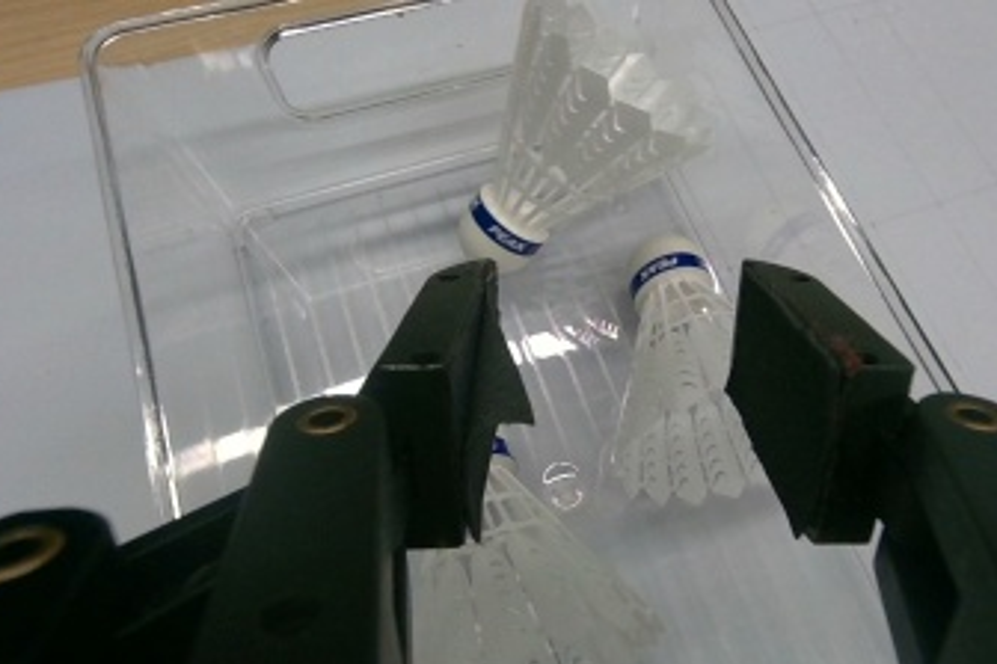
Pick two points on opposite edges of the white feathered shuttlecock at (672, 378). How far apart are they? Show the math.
True size ≈ 7.9 cm
Edges: (649, 245), (694, 502)
Apparent size = sqrt((694 - 649)^2 + (502 - 245)^2) = 261 px
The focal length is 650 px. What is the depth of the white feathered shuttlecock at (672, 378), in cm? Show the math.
Depth = focal length * true size / apparent size = 650 * 7.9 / 261 = 19.7 cm
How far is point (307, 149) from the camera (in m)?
0.233
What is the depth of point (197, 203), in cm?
22.2
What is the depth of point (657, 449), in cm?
19.2
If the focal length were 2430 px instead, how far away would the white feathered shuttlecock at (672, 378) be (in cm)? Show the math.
Depth = focal length * true size / apparent size = 2430 * 7.9 / 261 = 73.6 cm
